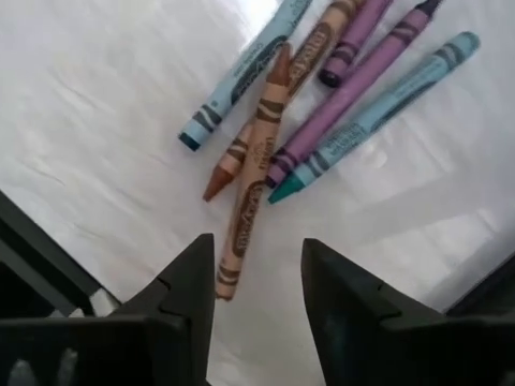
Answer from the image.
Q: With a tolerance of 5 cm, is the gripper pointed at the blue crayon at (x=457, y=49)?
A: No.
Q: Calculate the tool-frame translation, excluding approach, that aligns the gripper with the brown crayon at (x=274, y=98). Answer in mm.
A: right 5 and up 45
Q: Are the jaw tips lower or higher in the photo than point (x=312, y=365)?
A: Higher.
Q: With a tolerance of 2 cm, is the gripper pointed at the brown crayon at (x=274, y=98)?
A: No.
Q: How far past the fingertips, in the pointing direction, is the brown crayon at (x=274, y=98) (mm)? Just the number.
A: 26
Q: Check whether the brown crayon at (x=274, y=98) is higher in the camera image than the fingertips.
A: Yes.
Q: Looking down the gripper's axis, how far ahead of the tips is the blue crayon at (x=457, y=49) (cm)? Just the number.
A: 3.6
